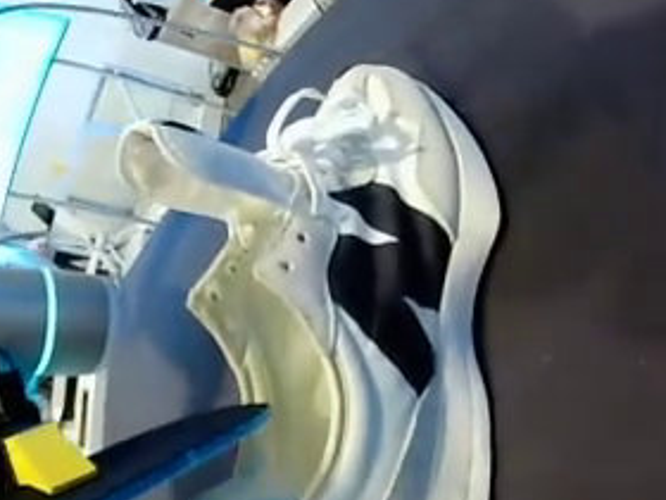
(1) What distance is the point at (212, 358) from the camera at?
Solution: 50.5 centimeters
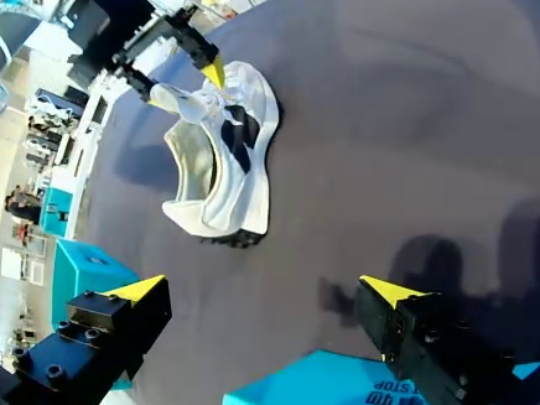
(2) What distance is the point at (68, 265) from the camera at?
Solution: 62.7 centimeters
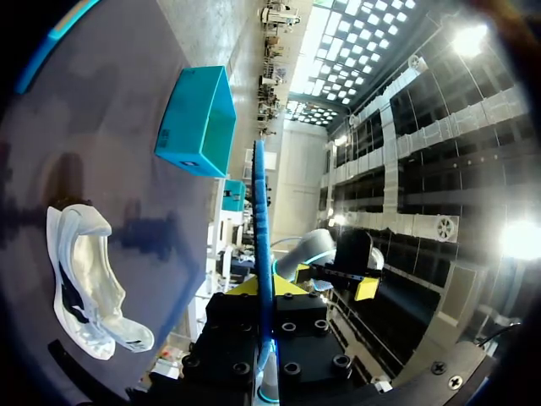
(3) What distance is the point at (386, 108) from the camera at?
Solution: 436.8 centimeters
